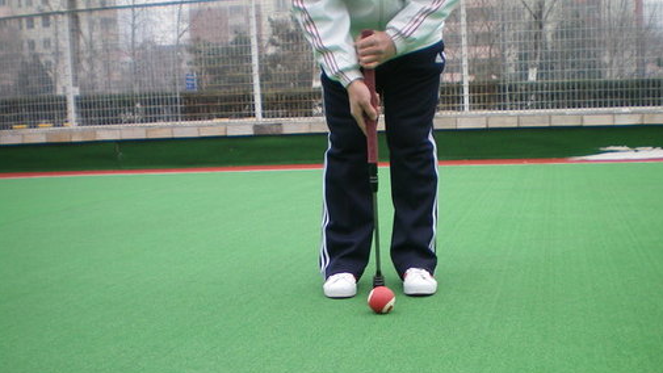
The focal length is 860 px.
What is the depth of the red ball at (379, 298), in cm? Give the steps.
Opposite edges: (380, 285), (380, 314)
True span ≈ 7.8 cm
Apparent span = 314 − 285 = 29 px
Depth = focal length × true span / apparent span = 860 × 7.8 / 29 = 231.3 cm
